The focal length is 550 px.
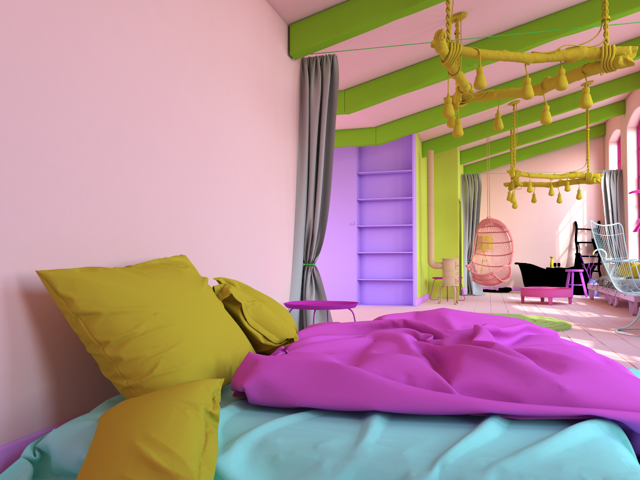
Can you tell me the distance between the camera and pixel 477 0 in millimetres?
5514

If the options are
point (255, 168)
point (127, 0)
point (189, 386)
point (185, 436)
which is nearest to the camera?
point (185, 436)

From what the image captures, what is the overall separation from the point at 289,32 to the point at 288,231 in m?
1.84

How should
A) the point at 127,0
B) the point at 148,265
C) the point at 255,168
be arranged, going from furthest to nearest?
the point at 255,168 → the point at 127,0 → the point at 148,265

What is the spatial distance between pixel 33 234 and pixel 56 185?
0.24 meters

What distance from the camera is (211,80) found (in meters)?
3.64

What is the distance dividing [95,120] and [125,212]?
18.5 inches

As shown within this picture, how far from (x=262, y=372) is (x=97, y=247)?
3.48 ft

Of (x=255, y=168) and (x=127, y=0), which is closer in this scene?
(x=127, y=0)

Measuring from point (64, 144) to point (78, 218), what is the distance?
12.8 inches

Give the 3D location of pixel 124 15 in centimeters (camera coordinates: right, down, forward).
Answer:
(-98, -115, 277)

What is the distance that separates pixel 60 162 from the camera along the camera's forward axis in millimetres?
2343

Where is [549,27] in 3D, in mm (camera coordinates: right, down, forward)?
(2597, -2479, 6285)

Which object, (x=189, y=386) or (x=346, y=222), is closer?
(x=189, y=386)

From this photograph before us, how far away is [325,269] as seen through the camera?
9905mm

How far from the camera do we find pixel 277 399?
204 centimetres

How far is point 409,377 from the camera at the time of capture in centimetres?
204

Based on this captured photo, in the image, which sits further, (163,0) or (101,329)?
(163,0)

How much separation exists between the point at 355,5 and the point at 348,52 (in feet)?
3.51

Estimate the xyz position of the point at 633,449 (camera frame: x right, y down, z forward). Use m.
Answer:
(1.10, 0.71, 1.94)

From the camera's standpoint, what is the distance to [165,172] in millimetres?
3112

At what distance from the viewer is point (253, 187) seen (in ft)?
14.0

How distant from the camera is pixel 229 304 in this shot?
2761 millimetres
